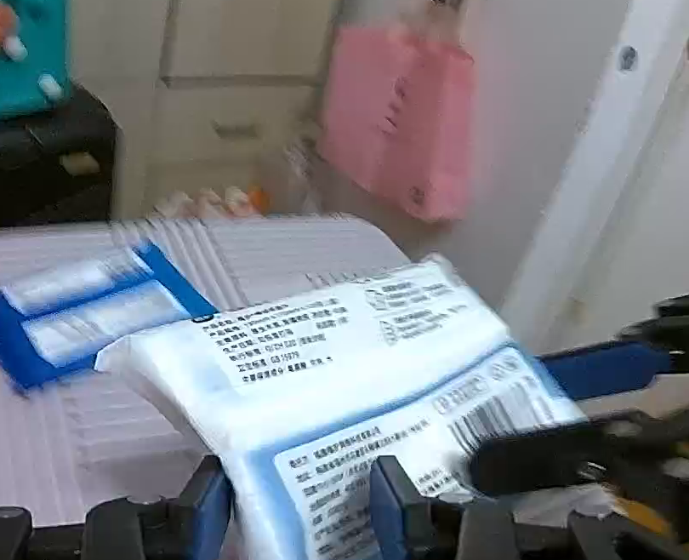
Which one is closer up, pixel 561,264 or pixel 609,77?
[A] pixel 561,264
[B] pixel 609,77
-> [B]
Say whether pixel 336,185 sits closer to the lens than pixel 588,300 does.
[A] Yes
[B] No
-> [B]
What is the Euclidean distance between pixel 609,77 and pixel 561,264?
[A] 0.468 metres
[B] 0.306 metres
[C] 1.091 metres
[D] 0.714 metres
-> [B]
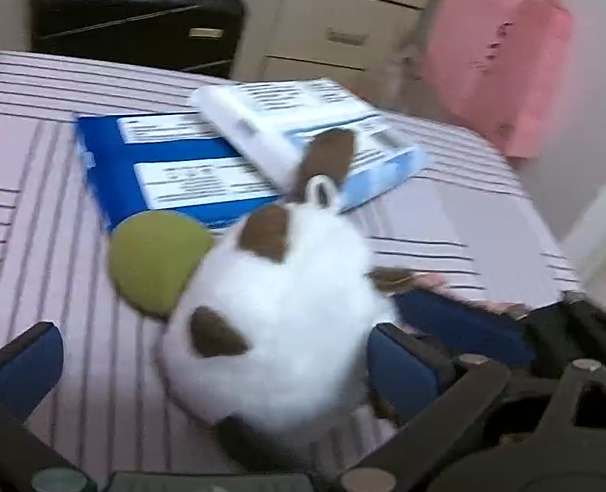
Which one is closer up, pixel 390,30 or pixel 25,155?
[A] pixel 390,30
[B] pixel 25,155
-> [B]
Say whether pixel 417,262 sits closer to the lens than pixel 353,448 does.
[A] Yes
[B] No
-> [B]
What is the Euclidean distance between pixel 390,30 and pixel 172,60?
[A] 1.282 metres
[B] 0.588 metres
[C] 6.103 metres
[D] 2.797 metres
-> [B]
